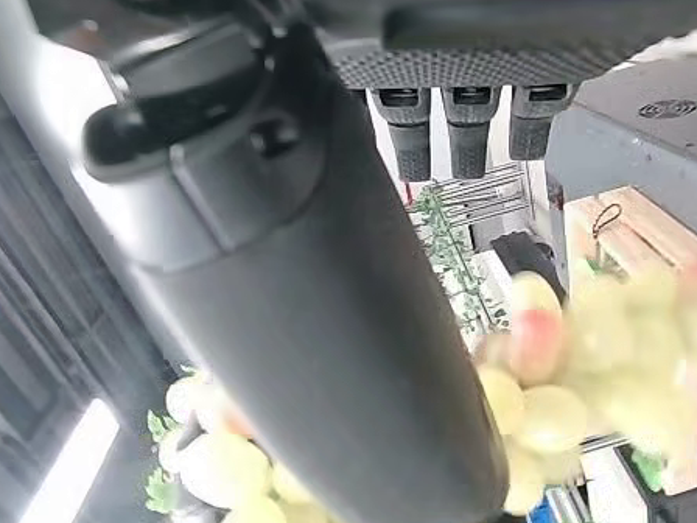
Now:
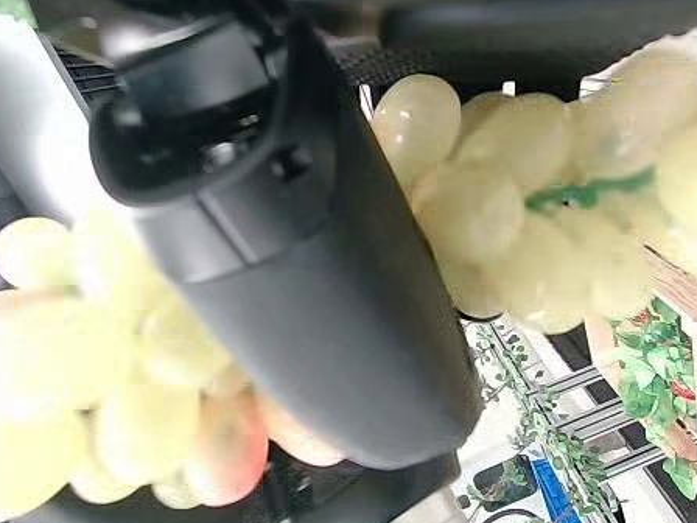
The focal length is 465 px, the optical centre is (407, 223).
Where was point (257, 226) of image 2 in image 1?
moved
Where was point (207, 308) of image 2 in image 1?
on the gripper
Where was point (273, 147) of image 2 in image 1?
on the gripper
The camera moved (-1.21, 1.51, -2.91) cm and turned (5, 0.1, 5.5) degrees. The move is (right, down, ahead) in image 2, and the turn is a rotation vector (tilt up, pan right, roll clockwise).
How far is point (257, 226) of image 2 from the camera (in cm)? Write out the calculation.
Same point in image 1: it moved, so can't triangulate
Estimated depth ≈ 5.1 cm
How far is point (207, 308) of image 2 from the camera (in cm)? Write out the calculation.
Same point in image 1: it moves with the camera, so can't triangulate
Estimated depth ≈ 5.6 cm
